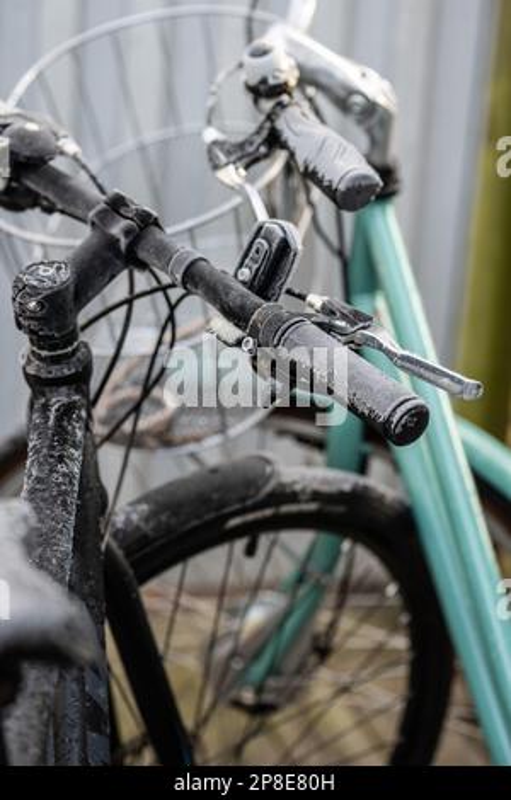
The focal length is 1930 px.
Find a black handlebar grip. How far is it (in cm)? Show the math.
Position in the image: (358, 375)
Opposite edges: (258, 312), (423, 431)
Span in pixels = √((423 - 258)² + (431 - 312)²) = 203 px
Physical span ≈ 12.7 cm
Depth = focal length × physical span / span in pixels = 1930 × 12.7 / 203 = 120.7 cm
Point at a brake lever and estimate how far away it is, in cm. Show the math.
Position in the image: (389, 348)
Opposite edges: (307, 298), (479, 397)
Span in pixels = √((479 - 307)² + (397 - 298)²) = 198 px
Physical span ≈ 13.0 cm
Depth = focal length × physical span / span in pixels = 1930 × 13.0 / 198 = 126.7 cm
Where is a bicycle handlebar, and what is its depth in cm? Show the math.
Position in the image: (237, 308)
Opposite edges: (22, 176), (424, 424)
Span in pixels = √((424 - 22)² + (424 - 176)²) = 472 px
Physical span ≈ 31.0 cm
Depth = focal length × physical span / span in pixels = 1930 × 31.0 / 472 = 126.8 cm
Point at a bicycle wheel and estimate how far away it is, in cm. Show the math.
Position in the image: (247, 603)
Opposite edges: (138, 501), (435, 739)
Span in pixels = √((435 - 138)² + (739 - 501)²) = 381 px
Physical span ≈ 41.7 cm
Depth = focal length × physical span / span in pixels = 1930 × 41.7 / 381 = 211.2 cm
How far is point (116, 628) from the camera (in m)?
1.549
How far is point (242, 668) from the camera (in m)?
2.074
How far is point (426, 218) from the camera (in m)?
2.572
